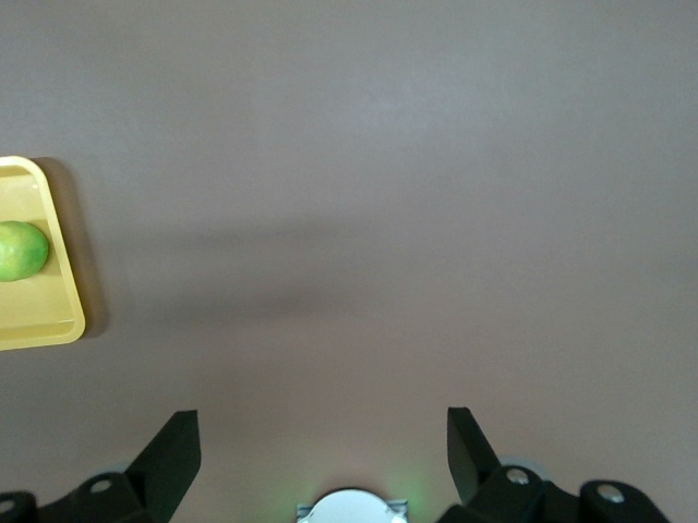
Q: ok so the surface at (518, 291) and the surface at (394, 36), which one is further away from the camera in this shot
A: It would be the surface at (518, 291).
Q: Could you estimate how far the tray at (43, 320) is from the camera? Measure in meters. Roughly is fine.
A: I'd estimate 0.62 m.
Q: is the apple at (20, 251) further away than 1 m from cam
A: No
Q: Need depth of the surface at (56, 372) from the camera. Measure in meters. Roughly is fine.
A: Close to 0.64 m.
